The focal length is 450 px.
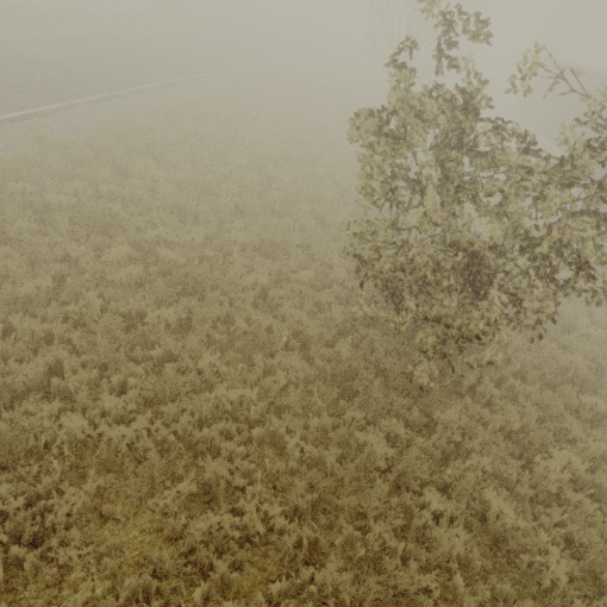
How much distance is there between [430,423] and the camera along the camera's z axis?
24.9 ft

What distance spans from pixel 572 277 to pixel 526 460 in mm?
3512

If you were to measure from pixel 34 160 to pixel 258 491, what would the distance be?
11047 millimetres

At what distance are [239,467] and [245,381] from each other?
5.87 ft

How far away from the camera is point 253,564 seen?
5.33m

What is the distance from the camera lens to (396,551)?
5.53m

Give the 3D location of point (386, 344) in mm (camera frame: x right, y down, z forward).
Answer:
(1657, 805, 8632)

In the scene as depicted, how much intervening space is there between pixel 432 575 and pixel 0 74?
20254 millimetres

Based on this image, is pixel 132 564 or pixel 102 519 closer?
pixel 132 564

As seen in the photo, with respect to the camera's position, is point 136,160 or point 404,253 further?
point 136,160

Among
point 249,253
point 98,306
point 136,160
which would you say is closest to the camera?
point 98,306

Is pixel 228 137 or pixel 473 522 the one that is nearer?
pixel 473 522

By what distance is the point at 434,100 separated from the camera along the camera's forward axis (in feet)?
21.3

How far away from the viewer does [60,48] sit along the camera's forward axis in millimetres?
22180

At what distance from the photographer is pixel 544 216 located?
18.8 ft

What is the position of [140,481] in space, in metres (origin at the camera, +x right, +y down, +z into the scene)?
(-1.96, 2.18, 5.70)

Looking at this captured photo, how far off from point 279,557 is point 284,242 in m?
7.36

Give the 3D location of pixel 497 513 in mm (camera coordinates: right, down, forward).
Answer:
(2686, 2902, 5948)

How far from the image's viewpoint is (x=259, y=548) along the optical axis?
216 inches

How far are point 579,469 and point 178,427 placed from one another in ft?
19.9

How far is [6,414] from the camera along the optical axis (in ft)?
20.3

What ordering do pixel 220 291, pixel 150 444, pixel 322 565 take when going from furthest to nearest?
pixel 220 291
pixel 150 444
pixel 322 565

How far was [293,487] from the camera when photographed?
5820 millimetres
